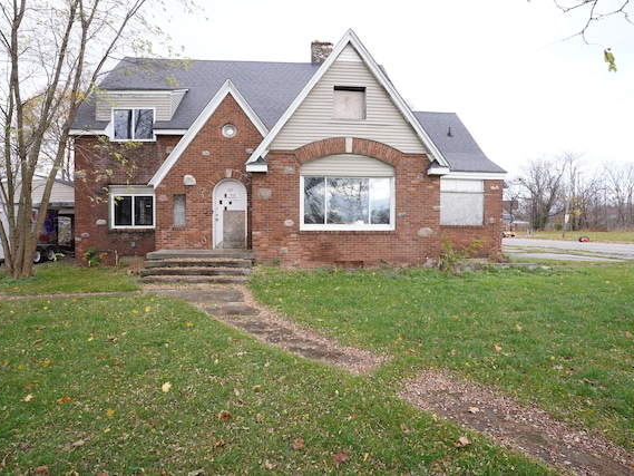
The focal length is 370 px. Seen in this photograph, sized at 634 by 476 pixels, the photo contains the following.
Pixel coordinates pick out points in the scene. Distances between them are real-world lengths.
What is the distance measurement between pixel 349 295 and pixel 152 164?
1015cm

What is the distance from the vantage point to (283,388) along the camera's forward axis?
379 centimetres

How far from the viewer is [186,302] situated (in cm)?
737

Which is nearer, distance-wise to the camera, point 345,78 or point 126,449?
point 126,449

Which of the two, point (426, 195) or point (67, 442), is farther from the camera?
point (426, 195)

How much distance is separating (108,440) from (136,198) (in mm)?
12884

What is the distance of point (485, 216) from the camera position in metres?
15.9

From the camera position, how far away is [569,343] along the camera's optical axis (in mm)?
5209

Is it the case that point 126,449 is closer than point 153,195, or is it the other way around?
point 126,449

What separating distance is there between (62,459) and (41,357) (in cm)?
239

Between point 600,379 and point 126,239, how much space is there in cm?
1443

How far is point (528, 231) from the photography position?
2172 inches

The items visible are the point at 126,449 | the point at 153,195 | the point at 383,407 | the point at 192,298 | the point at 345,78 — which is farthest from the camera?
the point at 153,195

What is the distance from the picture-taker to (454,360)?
4633mm

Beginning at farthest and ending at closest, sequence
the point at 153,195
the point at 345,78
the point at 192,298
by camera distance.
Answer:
the point at 153,195, the point at 345,78, the point at 192,298

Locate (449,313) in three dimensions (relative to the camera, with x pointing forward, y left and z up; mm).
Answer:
(6662, -2337, -1340)

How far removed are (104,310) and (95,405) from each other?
3.61m

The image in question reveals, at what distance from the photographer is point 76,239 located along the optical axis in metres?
14.1

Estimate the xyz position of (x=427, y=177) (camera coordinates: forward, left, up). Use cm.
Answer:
(1172, -342, 188)

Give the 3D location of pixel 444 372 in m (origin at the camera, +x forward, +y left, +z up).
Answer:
(4.34, -1.46, -1.56)

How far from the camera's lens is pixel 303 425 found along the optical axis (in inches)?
125

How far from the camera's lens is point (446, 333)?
18.3 feet

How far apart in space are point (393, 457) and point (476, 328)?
3.62 metres
